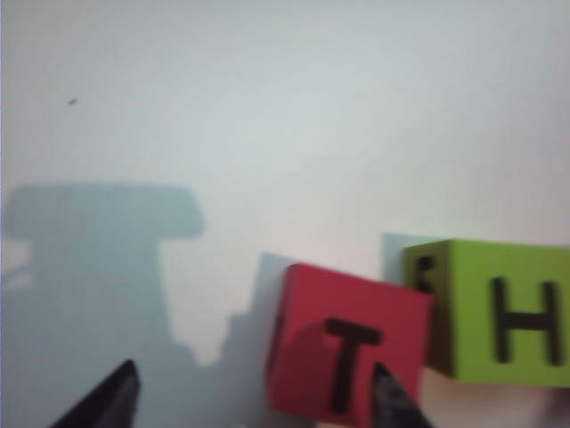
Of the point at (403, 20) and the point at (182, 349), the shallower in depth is the point at (182, 349).
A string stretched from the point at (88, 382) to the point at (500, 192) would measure 214 mm.
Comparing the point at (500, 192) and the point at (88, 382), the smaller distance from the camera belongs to the point at (88, 382).
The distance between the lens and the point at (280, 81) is 206 mm.
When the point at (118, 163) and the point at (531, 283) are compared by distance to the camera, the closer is the point at (531, 283).
